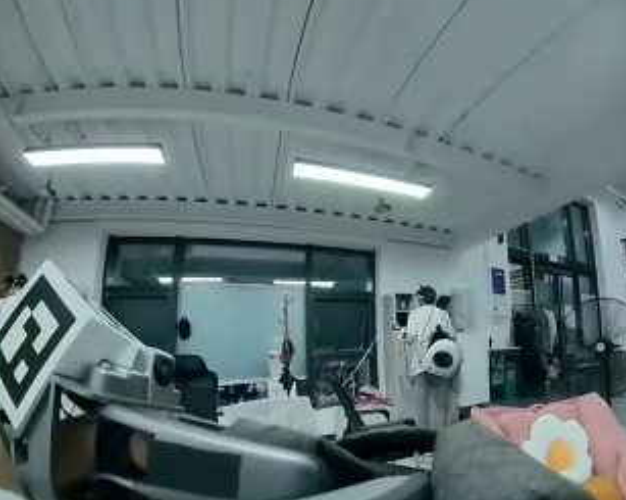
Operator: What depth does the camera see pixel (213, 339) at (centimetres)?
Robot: The estimated depth of pixel (213, 339) from the camera is 409.4 centimetres.
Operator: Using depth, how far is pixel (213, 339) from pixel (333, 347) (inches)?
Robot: A string stretched from pixel (213, 339) to pixel (333, 347) would measure 62.3 inches.
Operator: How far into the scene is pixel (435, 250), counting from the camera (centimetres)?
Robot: From the viewpoint of this photo, pixel (435, 250) is 452.7 centimetres away.
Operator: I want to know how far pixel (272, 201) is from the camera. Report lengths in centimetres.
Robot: From where the picture was taken, pixel (272, 201) is about 403.1 centimetres away.
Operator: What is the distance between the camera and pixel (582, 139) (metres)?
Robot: The camera sees pixel (582, 139) at a depth of 2.044 metres.
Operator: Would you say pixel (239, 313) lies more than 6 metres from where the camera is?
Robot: No
